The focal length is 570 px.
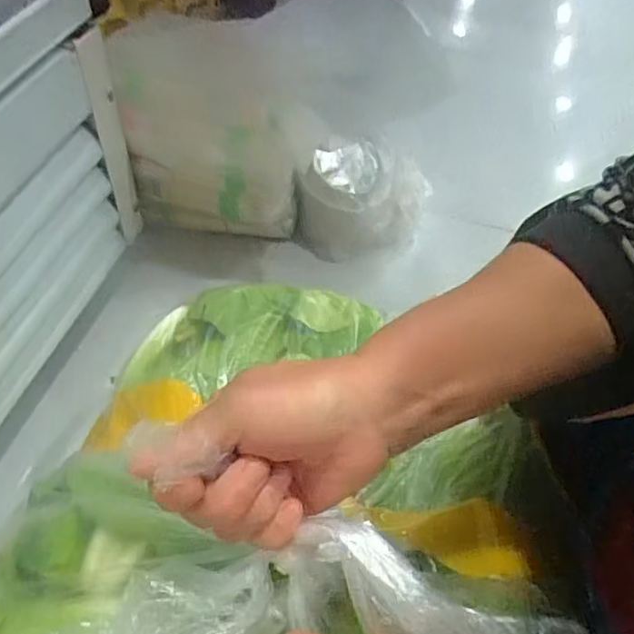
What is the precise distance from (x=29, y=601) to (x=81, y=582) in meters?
0.03

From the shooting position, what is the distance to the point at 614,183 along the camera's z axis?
0.30 metres

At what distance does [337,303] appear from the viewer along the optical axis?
564 millimetres

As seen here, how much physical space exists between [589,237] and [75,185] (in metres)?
0.60

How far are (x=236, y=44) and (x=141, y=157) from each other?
209 mm

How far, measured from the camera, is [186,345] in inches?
19.30

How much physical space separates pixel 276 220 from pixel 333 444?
648 millimetres

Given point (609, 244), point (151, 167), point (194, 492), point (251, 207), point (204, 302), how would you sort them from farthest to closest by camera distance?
point (251, 207), point (151, 167), point (204, 302), point (609, 244), point (194, 492)

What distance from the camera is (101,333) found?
789mm

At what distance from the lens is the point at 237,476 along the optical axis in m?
0.25

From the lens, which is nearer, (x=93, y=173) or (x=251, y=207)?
(x=93, y=173)

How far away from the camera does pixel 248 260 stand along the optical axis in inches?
34.25

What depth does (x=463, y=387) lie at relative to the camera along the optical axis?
0.28 meters

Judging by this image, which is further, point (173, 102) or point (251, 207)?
point (251, 207)

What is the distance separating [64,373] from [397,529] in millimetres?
523

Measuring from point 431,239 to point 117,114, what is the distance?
51.1cm

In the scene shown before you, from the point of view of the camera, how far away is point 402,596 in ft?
0.79

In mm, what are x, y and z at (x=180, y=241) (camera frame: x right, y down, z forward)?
(-198, -111, 836)

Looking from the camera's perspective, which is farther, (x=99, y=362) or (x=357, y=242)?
(x=357, y=242)

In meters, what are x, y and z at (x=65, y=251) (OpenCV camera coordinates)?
(-0.315, -0.083, 0.727)

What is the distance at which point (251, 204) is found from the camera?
817mm

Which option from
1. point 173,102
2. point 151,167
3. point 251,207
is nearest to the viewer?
point 173,102

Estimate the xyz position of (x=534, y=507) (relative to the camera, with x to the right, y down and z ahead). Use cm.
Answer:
(17.2, 15.0, 45.6)
